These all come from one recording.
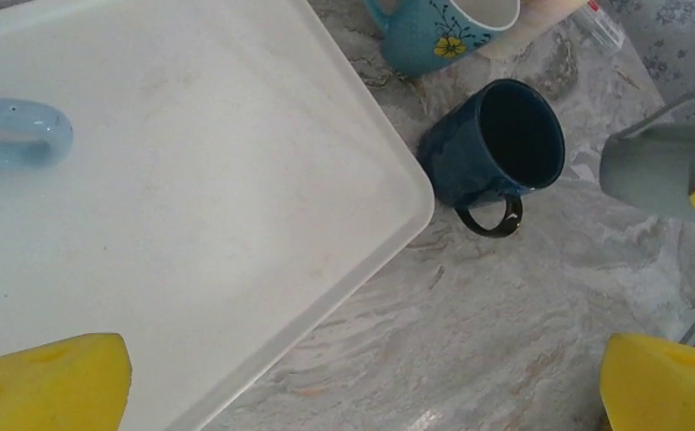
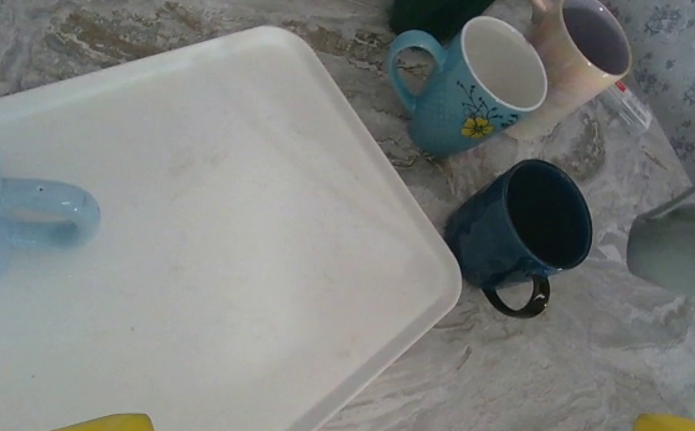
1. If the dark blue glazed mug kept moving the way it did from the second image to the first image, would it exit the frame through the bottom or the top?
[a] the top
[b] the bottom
a
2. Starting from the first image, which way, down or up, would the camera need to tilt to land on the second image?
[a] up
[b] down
a
